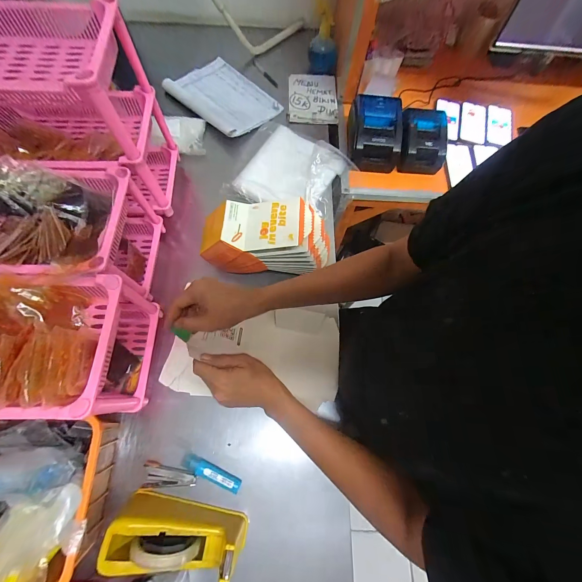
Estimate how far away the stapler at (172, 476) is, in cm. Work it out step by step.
Endpoints: (145, 474), (196, 479)
Real span ≈ 8.9 cm
Span in pixels = sqrt((196 - 145)^2 + (479 - 474)^2) = 51 px
Focal length ≈ 270 px
Depth = focal length * real span / span in pixels = 270 * 8.9 / 51 = 47.1 cm
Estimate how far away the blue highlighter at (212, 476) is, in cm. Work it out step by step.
Endpoints: (183, 459), (240, 487)
Real span ≈ 11.1 cm
Span in pixels = sqrt((240 - 183)^2 + (487 - 459)^2) = 64 px
Depth = focal length * real span / span in pixels = 270 * 11.1 / 64 = 46.8 cm
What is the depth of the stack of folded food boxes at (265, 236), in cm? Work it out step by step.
Endpoints: (202, 238), (330, 238)
Real span ≈ 26.6 cm
Span in pixels = 330 - 202 = 128 px
Depth = focal length * real span / span in pixels = 270 * 26.6 / 128 = 56.1 cm
